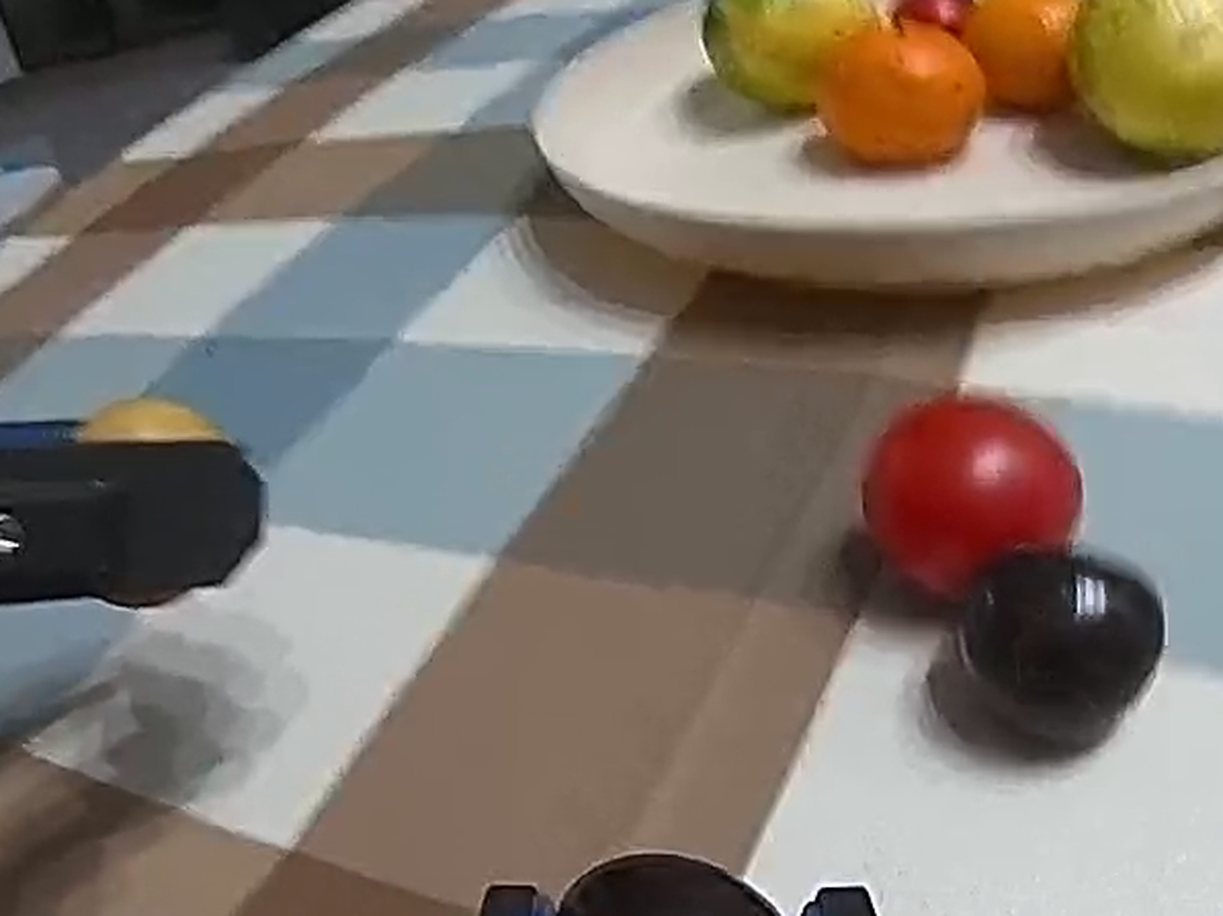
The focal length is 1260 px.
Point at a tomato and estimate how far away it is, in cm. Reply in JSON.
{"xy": [972, 484], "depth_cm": 17.2}
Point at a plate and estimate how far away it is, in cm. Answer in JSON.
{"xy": [789, 224], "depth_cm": 23.6}
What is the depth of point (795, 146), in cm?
31.9
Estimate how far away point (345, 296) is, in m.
0.31
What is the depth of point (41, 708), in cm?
21.2
